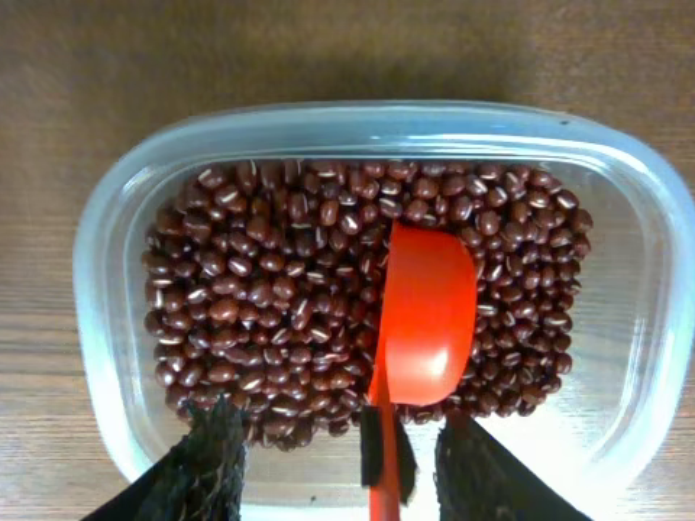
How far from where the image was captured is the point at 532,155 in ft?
0.395

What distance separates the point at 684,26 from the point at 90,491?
0.318m

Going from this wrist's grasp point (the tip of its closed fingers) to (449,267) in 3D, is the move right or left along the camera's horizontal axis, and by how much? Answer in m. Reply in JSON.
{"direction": "right", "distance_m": 0.030}

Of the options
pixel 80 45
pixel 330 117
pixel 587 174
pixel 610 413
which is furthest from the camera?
pixel 610 413

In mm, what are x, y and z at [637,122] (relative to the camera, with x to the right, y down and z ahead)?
(114, -54, 182)

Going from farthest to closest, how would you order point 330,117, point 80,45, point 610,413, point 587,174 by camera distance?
point 610,413 → point 80,45 → point 587,174 → point 330,117

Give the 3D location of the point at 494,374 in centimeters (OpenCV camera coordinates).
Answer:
(5.0, 3.9, 16.1)

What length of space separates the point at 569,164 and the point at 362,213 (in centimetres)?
6.2

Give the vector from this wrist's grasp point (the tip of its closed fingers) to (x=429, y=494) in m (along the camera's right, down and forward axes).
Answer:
(0.039, 0.076, 0.127)

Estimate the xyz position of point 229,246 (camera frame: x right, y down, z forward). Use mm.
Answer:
(-32, -4, 128)

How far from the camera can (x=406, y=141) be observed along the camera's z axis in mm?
112

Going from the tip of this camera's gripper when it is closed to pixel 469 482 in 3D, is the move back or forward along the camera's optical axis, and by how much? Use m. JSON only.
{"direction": "back", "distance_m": 0.020}

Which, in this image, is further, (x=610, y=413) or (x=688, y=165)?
(x=610, y=413)

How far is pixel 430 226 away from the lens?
0.462ft

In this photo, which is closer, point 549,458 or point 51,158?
point 51,158

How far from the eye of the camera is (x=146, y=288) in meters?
0.128

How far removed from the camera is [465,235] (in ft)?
0.465

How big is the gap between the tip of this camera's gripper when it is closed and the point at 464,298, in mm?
57

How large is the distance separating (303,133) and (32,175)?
132 millimetres

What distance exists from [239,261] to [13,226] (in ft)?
0.392

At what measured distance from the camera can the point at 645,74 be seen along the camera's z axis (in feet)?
0.584

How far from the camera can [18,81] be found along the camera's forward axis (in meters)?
0.172

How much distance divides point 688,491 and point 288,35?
0.278 metres

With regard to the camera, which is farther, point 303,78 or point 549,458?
point 549,458

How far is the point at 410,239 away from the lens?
0.135 metres

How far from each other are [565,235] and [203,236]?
11.0 centimetres

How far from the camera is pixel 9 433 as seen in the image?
208 mm
